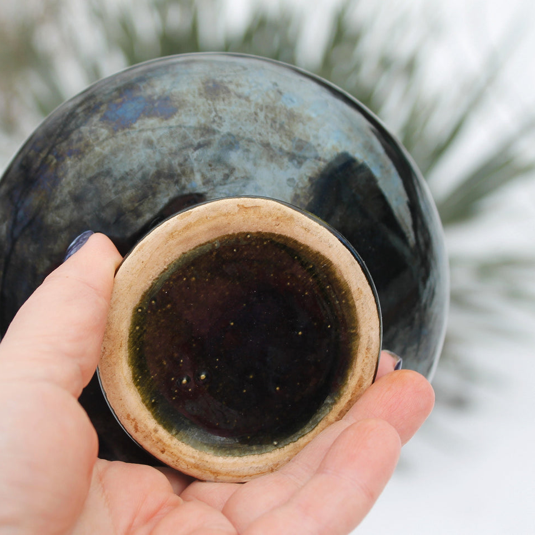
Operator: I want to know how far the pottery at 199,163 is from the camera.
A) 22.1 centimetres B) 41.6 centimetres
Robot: A) 22.1 centimetres
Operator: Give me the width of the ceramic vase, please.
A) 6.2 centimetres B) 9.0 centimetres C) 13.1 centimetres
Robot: C) 13.1 centimetres
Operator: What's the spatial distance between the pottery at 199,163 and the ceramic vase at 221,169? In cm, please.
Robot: 0.7 centimetres.
